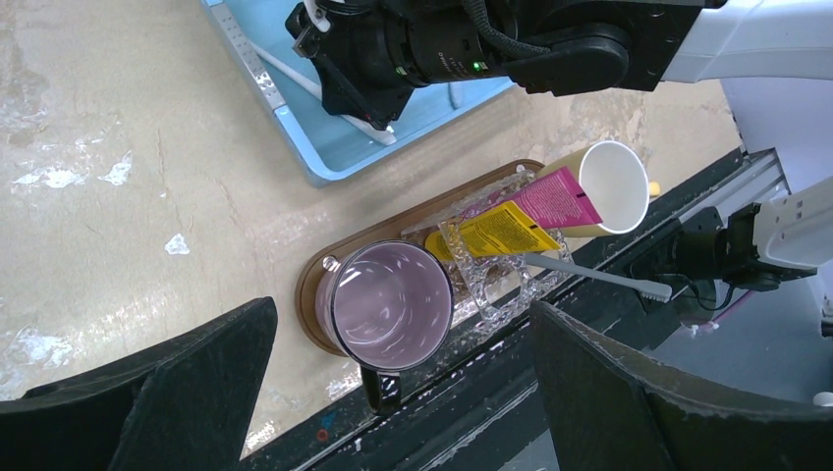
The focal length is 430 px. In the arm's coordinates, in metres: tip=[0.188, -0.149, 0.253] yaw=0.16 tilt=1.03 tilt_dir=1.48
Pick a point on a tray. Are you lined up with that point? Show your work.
Tray: at (334, 151)
Where the gripper would land if it went straight down: (326, 302)
Error right in the picture ≈ 0.020 m
Error up in the picture ≈ 0.138 m
Picture right, in the arm's axes = (cos(yaw), sin(yaw)) = (cos(0.16), sin(0.16)) = (0.987, 0.159)
Picture up, in the arm's axes = (-sin(yaw), cos(yaw)) = (-0.159, 0.987)
Move = error right × picture right + error up × picture up = 0.020 × (0.987, 0.159) + 0.138 × (-0.159, 0.987) = (-0.002, 0.139) m
Target = tip + move = (0.188, -0.149) + (-0.002, 0.139) = (0.186, -0.010) m
Distance to move = √((-0.002)² + 0.139²) = 0.139 m
Lined up (within 0.02 m)? 0.139 ≥ 0.02, so no
